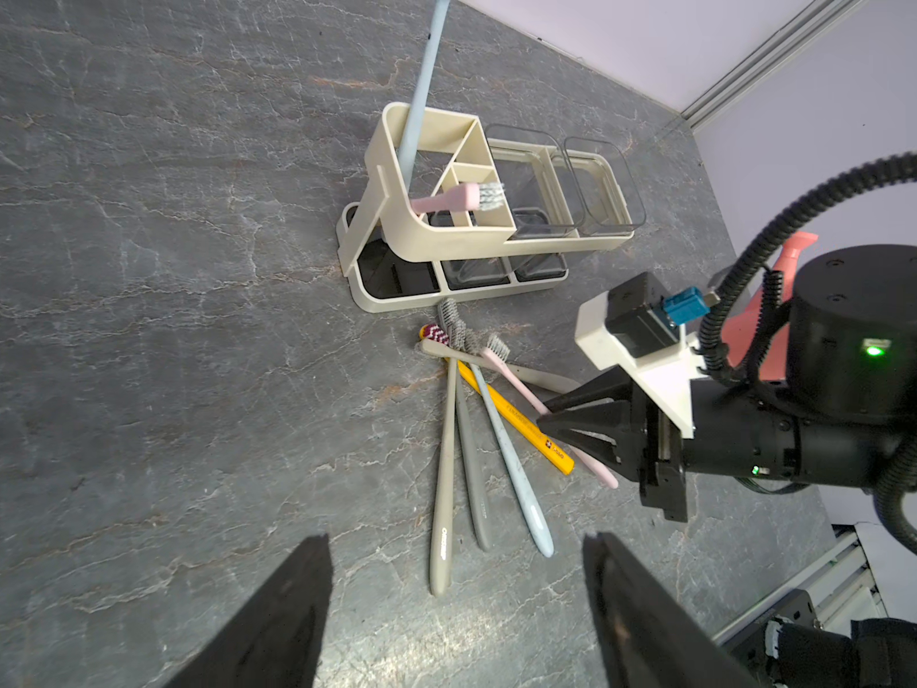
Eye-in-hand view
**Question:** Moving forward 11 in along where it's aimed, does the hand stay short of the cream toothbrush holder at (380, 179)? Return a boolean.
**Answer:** False

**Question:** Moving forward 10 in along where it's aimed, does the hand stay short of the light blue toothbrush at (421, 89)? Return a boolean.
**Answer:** False

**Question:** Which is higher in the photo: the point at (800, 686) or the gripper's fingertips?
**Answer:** The gripper's fingertips

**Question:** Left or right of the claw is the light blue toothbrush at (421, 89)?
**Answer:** Left

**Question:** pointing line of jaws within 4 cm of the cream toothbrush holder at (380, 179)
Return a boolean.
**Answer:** False

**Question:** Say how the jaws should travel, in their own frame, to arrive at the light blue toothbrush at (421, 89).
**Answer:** Left: 0.7 in, up: 4.2 in, forward: 7.5 in

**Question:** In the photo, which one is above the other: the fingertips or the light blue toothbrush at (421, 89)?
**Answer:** The light blue toothbrush at (421, 89)

